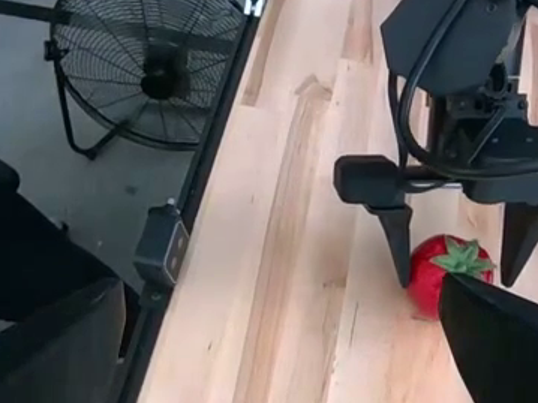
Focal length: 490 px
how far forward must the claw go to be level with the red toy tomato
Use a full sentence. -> For the fingertips to be even with the red toy tomato, the arm must advance 23.7 centimetres.
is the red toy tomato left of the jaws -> no
